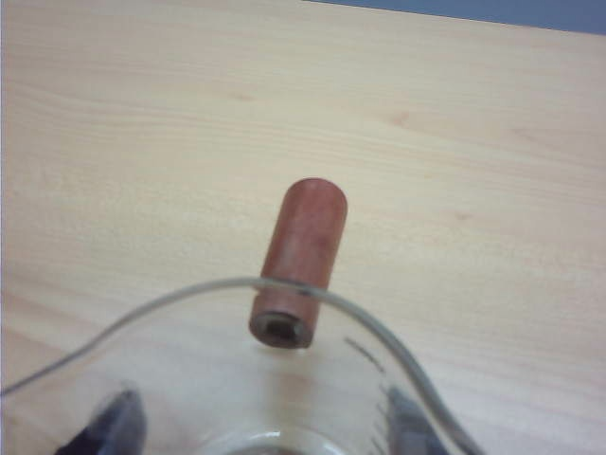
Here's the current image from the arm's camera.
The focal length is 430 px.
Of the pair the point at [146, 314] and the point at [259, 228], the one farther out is the point at [259, 228].
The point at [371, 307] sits 15 cm from the camera.
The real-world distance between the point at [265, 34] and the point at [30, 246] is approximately 24 cm.
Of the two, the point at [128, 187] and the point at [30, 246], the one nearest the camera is the point at [30, 246].
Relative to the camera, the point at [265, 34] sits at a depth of 33 cm.
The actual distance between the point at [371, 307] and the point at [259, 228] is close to 6 cm.
